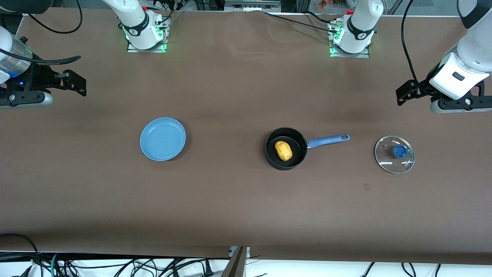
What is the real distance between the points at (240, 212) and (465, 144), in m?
1.032
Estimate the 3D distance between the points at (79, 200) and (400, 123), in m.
1.415
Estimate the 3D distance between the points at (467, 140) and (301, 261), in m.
0.911
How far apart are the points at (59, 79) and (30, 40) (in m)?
1.021
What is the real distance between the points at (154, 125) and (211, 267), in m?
0.636
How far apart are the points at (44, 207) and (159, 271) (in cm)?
54.2
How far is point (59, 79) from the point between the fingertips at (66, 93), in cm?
10.3
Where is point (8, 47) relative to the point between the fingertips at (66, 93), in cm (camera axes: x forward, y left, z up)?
-22.4, -5.4, 4.2
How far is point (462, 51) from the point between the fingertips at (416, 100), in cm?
23.5
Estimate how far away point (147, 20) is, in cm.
116.9
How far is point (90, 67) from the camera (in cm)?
122.1
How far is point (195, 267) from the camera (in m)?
0.947
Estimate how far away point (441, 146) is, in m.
1.100
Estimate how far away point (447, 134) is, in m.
1.119
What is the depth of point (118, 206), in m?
1.014
